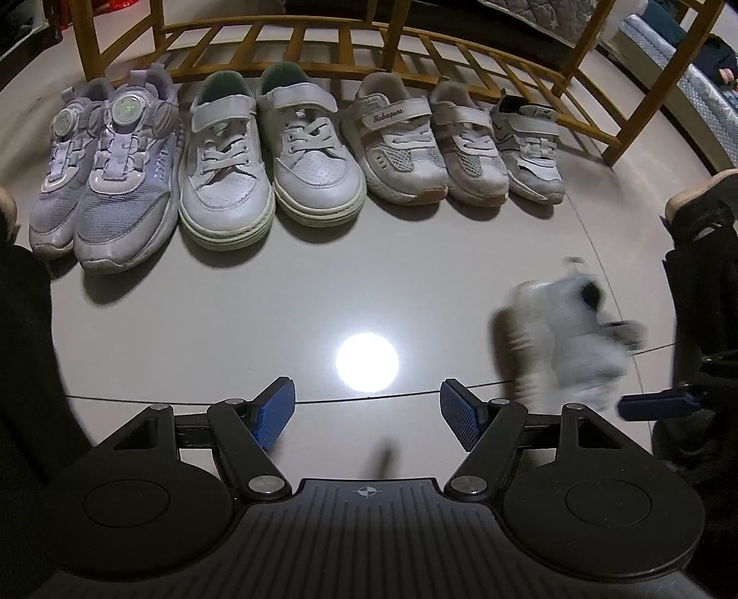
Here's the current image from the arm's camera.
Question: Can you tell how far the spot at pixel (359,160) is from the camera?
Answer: The camera is 30.6 centimetres from the spot at pixel (359,160).

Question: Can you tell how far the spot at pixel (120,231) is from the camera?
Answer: The camera is 19.4 centimetres from the spot at pixel (120,231).

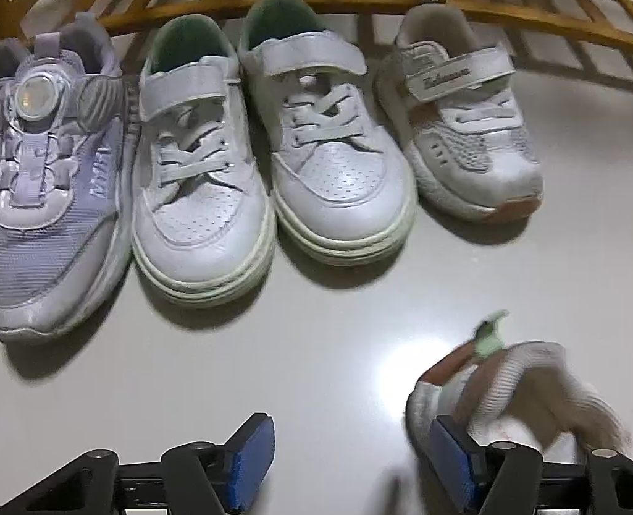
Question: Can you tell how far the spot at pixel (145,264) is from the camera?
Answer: The camera is 22.3 centimetres from the spot at pixel (145,264).

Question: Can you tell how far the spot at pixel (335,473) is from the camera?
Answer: The camera is 19.2 centimetres from the spot at pixel (335,473).

